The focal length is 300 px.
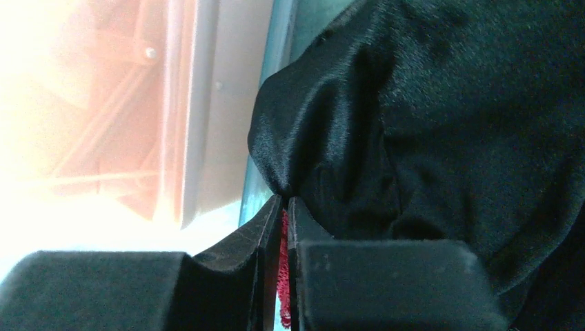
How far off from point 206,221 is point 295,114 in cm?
13.7

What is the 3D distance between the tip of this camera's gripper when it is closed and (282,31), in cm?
9.0

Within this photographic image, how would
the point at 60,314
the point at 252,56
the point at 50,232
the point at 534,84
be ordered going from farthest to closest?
the point at 252,56, the point at 50,232, the point at 534,84, the point at 60,314

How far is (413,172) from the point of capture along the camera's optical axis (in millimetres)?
144

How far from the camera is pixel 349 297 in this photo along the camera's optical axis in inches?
1.20

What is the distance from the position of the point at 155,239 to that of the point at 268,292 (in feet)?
0.428

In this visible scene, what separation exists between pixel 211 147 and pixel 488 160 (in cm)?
16.0

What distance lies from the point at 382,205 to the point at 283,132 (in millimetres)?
60

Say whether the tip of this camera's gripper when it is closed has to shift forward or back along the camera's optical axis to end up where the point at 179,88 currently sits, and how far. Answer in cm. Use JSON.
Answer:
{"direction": "forward", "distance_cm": 2.4}

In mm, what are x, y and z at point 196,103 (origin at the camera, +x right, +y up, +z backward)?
(-62, 37, -181)

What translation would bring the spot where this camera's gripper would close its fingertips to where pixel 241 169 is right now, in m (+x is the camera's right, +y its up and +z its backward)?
(-0.038, 0.014, -0.086)

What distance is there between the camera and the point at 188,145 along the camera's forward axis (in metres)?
0.184

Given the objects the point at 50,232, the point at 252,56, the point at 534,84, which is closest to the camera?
the point at 534,84

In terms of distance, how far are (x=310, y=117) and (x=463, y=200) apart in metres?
0.084

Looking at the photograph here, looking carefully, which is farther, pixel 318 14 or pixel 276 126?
pixel 318 14

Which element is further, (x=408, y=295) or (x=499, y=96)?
(x=499, y=96)

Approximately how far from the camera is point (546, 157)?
127 mm

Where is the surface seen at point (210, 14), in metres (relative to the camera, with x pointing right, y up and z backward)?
(-0.051, 0.087, -0.174)

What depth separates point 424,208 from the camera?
5.54 inches

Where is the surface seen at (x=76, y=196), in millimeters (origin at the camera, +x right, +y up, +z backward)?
(-117, -17, -156)

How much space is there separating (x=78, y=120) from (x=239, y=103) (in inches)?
3.82

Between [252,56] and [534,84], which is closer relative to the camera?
[534,84]

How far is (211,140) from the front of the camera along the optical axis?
0.199m

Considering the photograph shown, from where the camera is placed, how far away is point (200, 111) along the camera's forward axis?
0.185m

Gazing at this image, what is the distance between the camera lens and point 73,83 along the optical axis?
14.0 centimetres

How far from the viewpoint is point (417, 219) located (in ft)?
0.462

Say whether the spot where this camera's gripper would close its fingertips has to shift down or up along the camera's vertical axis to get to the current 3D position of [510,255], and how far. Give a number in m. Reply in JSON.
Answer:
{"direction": "down", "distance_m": 0.023}
